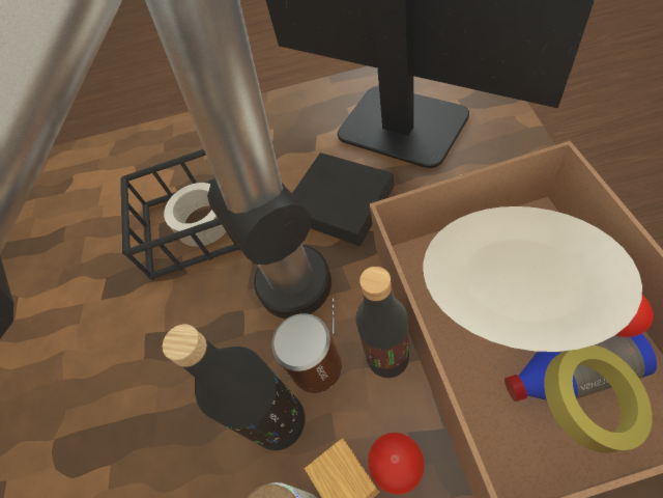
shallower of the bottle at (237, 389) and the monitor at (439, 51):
the bottle
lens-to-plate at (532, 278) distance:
557 mm
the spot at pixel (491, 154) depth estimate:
794 mm
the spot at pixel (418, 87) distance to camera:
920 mm
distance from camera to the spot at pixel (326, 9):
739 mm
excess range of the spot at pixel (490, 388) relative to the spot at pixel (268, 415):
110 mm
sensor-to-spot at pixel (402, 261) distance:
702 mm
